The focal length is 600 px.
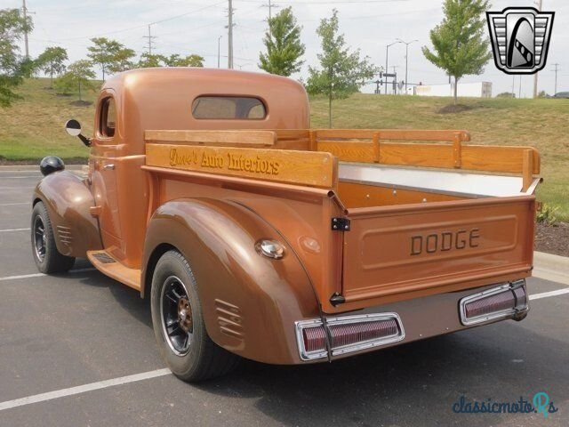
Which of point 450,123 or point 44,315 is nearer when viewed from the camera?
point 44,315

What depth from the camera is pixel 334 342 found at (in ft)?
9.41

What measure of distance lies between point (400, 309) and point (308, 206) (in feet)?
2.50

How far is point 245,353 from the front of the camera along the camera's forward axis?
9.70 feet

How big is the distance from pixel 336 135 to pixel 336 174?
2.68 m

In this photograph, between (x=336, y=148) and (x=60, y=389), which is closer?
(x=60, y=389)

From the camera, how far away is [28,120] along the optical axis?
31.6 metres

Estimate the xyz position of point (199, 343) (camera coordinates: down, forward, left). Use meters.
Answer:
(0.72, 3.29, 0.47)

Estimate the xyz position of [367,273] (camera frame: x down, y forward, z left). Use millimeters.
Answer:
(296, 2955, -410)

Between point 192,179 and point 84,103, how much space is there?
3505 cm

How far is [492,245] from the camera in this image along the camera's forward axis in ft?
11.3

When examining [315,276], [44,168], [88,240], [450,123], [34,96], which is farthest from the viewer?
[34,96]

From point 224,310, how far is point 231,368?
22.0 inches

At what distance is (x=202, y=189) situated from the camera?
12.1 feet

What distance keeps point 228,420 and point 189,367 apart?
45 centimetres

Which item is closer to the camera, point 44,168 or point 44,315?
point 44,315

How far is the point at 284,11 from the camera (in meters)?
28.2

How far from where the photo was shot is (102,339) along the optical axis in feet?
14.0

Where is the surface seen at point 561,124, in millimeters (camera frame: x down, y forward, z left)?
(-4019, 27188, -12582)

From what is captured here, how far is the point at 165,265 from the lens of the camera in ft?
11.7

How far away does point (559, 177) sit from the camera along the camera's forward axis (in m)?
15.5

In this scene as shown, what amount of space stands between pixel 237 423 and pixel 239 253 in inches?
34.4

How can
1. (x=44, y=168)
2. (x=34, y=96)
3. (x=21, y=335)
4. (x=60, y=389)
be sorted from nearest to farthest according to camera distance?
(x=60, y=389), (x=21, y=335), (x=44, y=168), (x=34, y=96)
